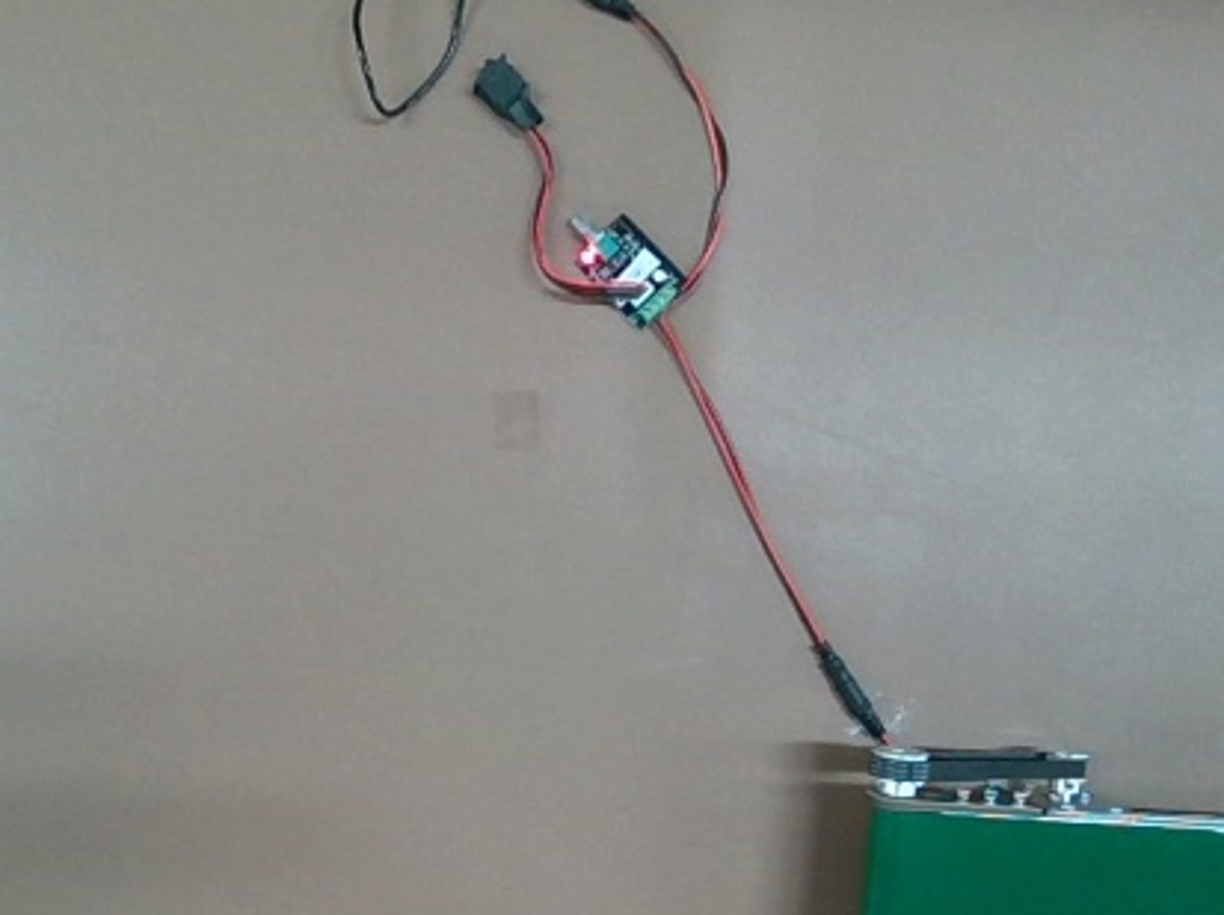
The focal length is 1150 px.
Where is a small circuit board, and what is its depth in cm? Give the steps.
Position in the image: (617, 256)
Edges: (580, 217), (666, 308)
Size in pixels = sqrt((666 - 580)^2 + (308 - 217)^2) = 125 px
Actual size: about 6.4 cm
Distance from the camera = focal length * actual size / size in pixels = 1150 * 6.4 / 125 = 58.9 cm
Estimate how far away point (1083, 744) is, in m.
0.626
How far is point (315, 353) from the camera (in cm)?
58.9
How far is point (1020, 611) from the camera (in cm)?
61.7
